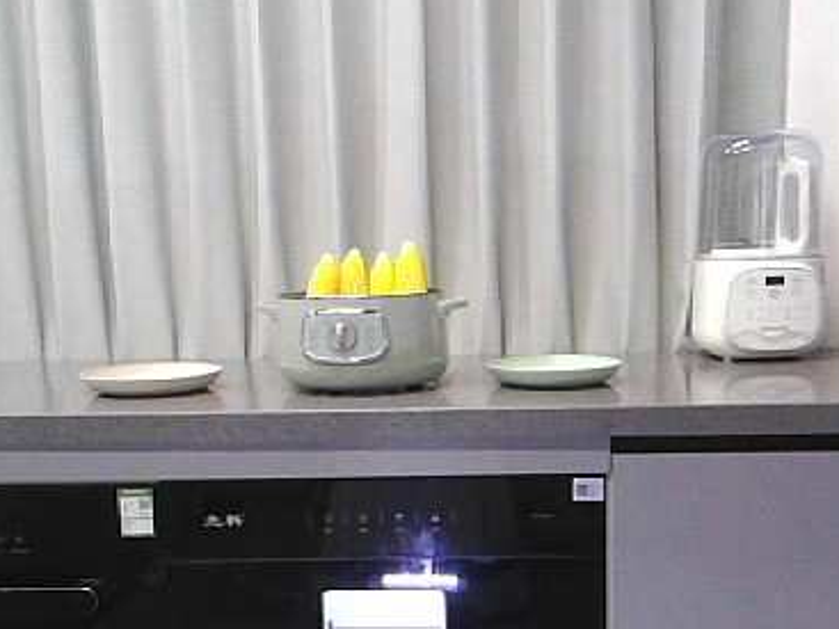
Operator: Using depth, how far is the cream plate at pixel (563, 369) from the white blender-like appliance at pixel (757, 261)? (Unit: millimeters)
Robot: ~429 mm
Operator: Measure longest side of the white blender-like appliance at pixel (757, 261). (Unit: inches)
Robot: ~13.8 in
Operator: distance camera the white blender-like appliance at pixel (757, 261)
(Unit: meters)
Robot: ~1.787 m
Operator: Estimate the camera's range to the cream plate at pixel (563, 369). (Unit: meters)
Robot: ~1.563 m
